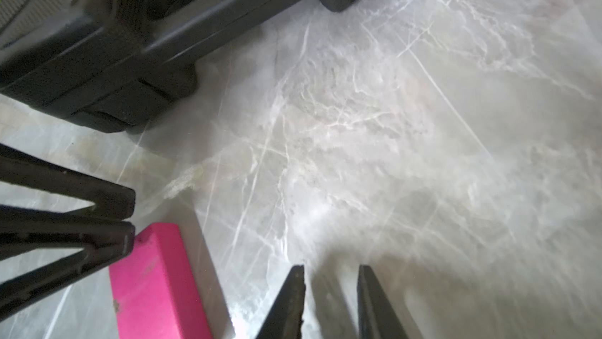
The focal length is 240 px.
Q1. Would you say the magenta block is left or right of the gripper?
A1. Left.

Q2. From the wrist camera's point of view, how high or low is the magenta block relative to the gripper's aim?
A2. 16mm down.

